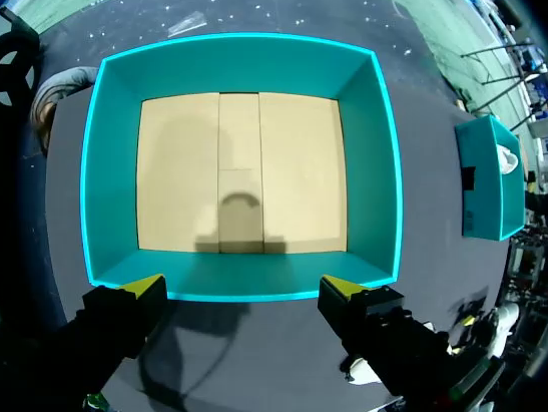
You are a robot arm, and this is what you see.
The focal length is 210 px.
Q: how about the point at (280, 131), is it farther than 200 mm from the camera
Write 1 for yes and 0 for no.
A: 1
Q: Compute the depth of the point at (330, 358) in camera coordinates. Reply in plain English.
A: Somewhere near 361 mm.
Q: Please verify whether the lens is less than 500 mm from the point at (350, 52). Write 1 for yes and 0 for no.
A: 1
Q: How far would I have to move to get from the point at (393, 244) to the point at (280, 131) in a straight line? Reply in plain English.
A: It comes to 236 mm.
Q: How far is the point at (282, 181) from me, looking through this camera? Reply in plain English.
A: I'd estimate 331 mm.
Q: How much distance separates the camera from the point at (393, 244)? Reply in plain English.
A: 221 mm from the camera.
